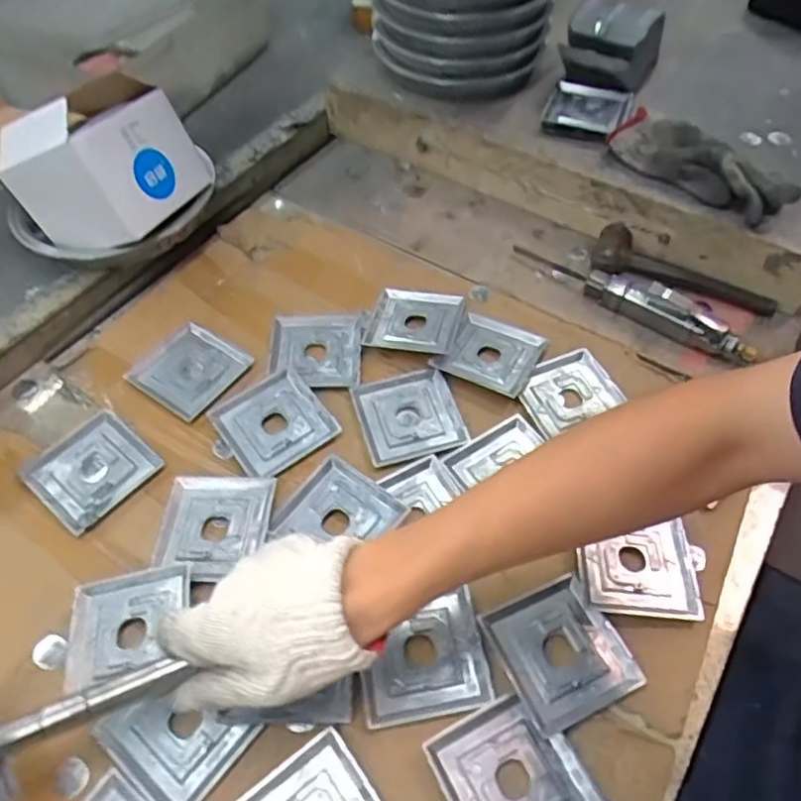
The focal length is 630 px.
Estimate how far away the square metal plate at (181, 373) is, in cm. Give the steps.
Opposite edges: (154, 401), (221, 338)
Physical size: about 9.0 cm
Size in pixels = sqrt((221 - 154)^2 + (401 - 338)^2) = 92 px
Distance = focal length * physical size / size in pixels = 630 * 9.0 / 92 = 61.6 cm
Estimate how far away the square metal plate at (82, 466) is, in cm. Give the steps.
Opposite edges: (44, 506), (134, 431)
Physical size: about 10.2 cm
Size in pixels = sqrt((134 - 44)^2 + (506 - 431)^2) = 117 px
Distance = focal length * physical size / size in pixels = 630 * 10.2 / 117 = 54.9 cm
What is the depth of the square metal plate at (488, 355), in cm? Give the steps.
Opposite edges: (429, 360), (518, 395)
Physical size: about 9.4 cm
Size in pixels = sqrt((518 - 429)^2 + (395 - 360)^2) = 96 px
Distance = focal length * physical size / size in pixels = 630 * 9.4 / 96 = 61.7 cm
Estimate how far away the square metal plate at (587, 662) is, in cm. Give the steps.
Opposite edges: (530, 593), (596, 713)
Physical size: about 9.9 cm
Size in pixels = sqrt((596 - 530)^2 + (713 - 593)^2) = 137 px
Distance = focal length * physical size / size in pixels = 630 * 9.9 / 137 = 45.5 cm
